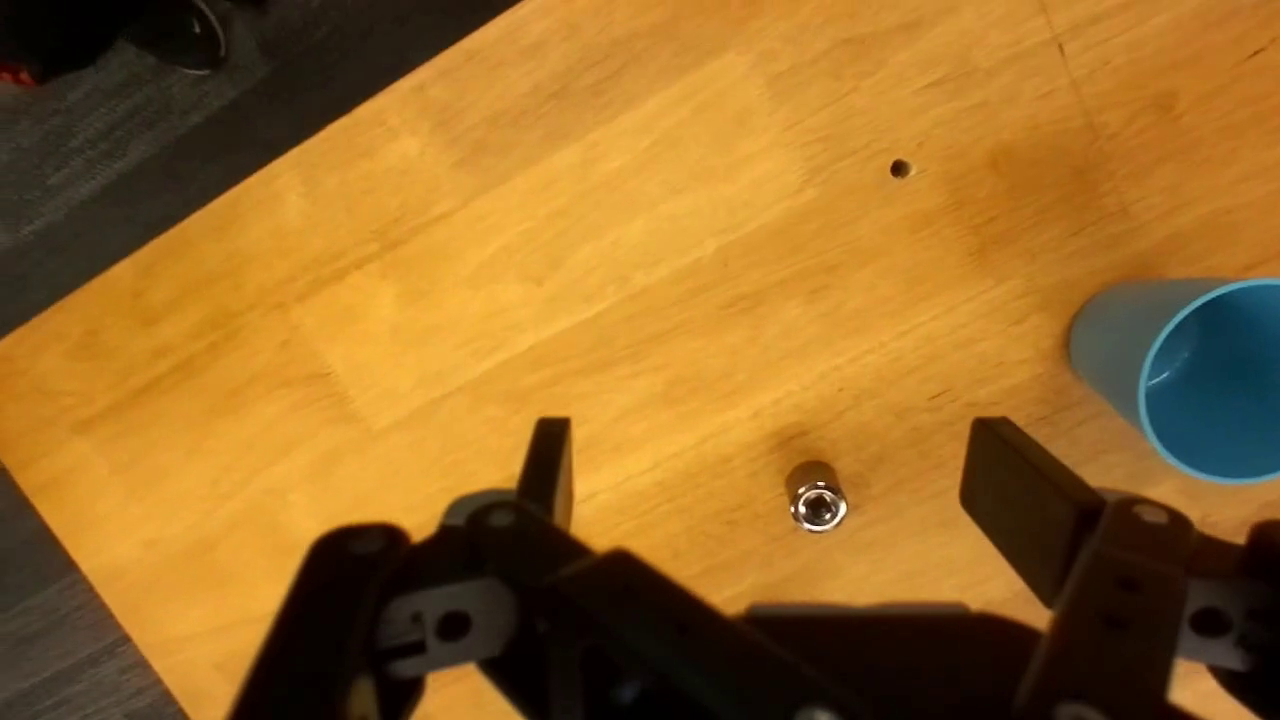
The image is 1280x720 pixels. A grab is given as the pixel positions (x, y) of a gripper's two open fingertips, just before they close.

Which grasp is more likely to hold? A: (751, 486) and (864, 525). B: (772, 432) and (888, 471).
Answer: A

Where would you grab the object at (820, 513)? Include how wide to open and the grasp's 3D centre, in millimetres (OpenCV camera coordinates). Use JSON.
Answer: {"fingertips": [[767, 499], [862, 480]], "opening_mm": 48, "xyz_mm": [87, 64, 372]}

